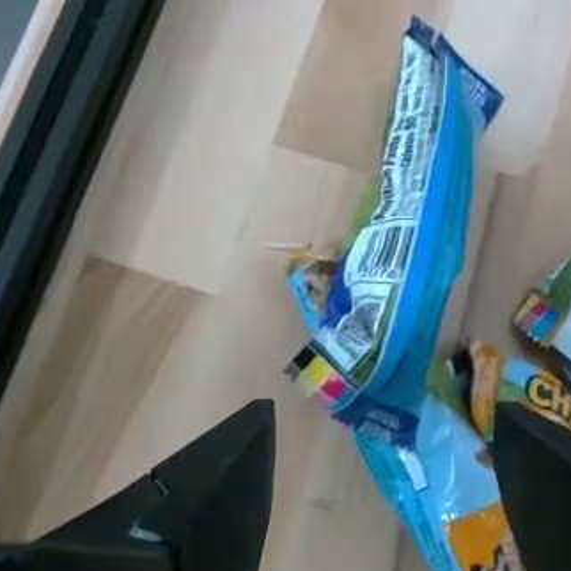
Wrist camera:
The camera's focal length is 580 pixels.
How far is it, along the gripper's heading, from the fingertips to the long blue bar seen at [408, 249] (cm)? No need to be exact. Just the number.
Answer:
4
